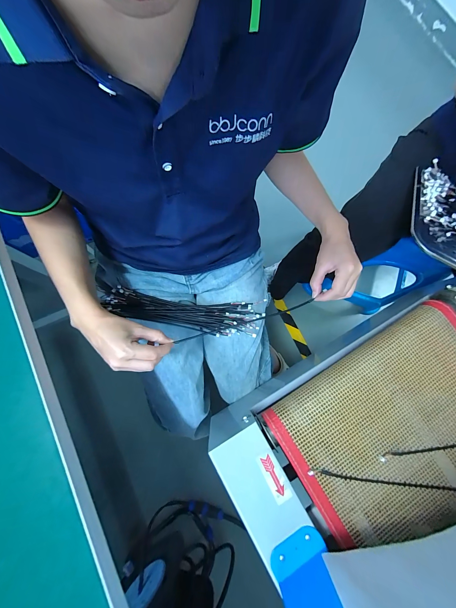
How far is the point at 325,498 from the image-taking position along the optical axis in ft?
1.144

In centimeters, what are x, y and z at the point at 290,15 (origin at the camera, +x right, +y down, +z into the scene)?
(5.2, -23.9, 19.0)

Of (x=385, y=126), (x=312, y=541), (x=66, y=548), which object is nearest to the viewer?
(x=312, y=541)

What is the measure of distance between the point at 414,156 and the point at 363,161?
154.7cm

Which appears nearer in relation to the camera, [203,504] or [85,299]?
[85,299]

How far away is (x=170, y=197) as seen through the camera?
311 millimetres

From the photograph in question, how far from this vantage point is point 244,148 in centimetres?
27.7

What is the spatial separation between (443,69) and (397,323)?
1924 millimetres

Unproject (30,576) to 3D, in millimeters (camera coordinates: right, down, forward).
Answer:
(-426, 585, 495)

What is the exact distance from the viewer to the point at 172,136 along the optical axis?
0.767ft

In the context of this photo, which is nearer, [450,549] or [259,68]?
[259,68]

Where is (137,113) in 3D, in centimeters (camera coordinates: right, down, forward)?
(-8.0, -16.9, 20.4)

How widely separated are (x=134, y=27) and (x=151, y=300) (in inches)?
13.46

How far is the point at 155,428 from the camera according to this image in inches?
38.33

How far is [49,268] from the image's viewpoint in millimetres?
311

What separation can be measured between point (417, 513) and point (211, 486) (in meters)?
0.760

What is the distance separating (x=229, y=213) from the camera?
1.192ft

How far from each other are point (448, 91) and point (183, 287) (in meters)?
2.027

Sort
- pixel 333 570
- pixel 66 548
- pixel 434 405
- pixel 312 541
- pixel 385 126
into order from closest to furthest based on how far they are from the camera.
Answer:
1. pixel 333 570
2. pixel 312 541
3. pixel 434 405
4. pixel 66 548
5. pixel 385 126

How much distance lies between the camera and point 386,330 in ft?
1.422

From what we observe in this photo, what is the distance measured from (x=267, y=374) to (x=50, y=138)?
56.1 cm

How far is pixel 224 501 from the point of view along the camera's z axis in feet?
2.825
